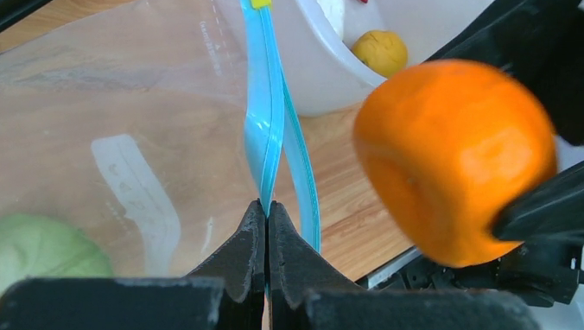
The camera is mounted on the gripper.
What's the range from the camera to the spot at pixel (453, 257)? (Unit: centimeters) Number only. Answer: 13.8
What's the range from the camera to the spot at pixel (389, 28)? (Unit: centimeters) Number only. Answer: 50.8
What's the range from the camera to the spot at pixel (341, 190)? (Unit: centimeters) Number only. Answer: 43.8
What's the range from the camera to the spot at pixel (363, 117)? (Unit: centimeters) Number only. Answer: 14.3
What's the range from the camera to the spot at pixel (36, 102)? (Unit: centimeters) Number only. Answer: 29.1
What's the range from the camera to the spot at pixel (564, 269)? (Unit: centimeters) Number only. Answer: 37.9
